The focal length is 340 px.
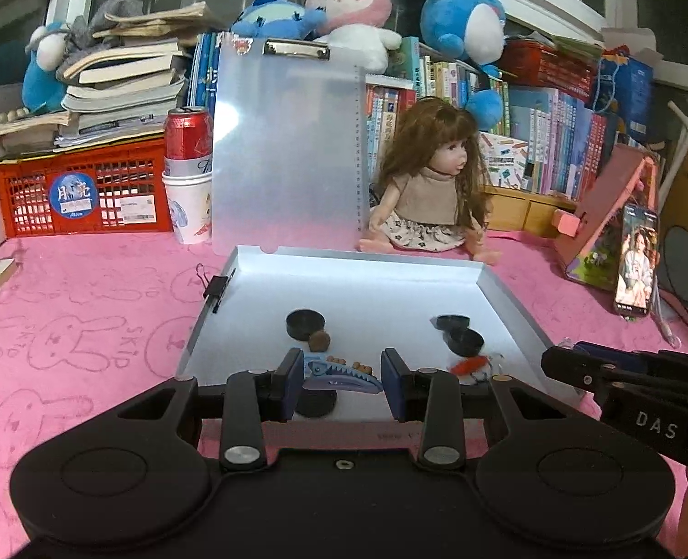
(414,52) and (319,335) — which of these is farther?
(414,52)

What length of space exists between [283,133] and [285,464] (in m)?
0.46

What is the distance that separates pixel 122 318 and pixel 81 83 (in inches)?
14.44

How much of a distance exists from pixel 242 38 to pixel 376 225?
1.133 feet

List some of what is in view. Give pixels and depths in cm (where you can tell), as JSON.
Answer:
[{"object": "pink cloth", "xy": [95, 306], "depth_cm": 28.7}, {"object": "red crate", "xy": [81, 192], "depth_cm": 41.2}, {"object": "binder clip", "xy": [216, 286], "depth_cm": 29.1}, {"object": "blue hair clip", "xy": [341, 379]}, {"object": "translucent clipboard", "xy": [286, 147], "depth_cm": 44.8}, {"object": "doll", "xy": [433, 188], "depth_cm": 47.5}]

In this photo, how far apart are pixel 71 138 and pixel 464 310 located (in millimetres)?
586

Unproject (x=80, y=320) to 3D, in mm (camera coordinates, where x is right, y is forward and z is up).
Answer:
(-265, 265, -42)

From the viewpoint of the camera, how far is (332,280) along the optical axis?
0.38 meters

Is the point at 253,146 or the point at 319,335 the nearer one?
the point at 319,335

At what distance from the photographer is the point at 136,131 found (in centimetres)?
37.3

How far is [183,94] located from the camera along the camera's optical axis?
396mm

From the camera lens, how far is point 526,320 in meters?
0.31

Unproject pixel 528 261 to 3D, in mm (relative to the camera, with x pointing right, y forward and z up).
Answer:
(312, 518, 30)

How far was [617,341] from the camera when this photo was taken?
333mm

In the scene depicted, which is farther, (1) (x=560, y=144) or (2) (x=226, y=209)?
(1) (x=560, y=144)

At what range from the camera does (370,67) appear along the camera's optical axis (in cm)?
46.2

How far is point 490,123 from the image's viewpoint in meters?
0.52

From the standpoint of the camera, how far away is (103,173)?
0.41m
